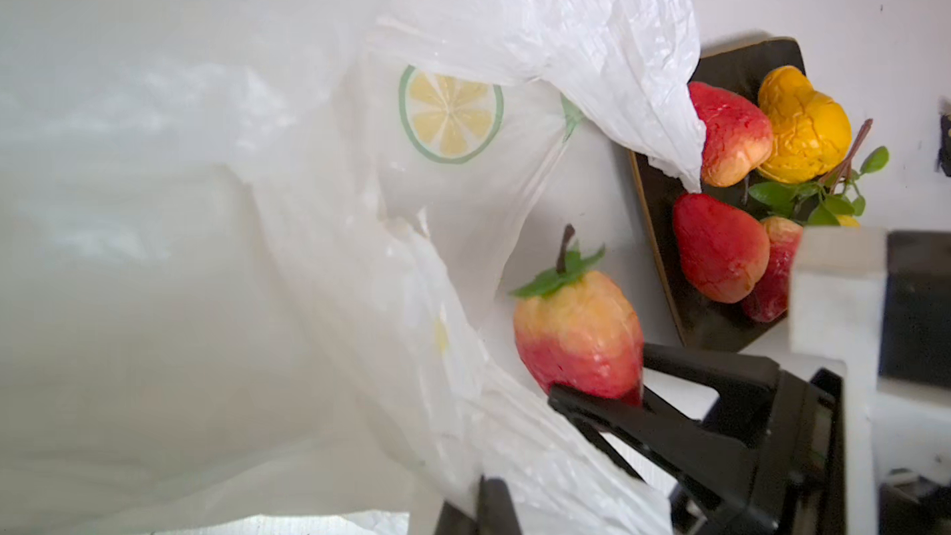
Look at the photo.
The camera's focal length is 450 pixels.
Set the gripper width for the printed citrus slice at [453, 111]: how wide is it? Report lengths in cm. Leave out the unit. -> 6
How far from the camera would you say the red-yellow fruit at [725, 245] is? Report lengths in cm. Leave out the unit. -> 31
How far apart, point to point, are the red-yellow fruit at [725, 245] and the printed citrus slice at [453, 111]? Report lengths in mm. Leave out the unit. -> 208
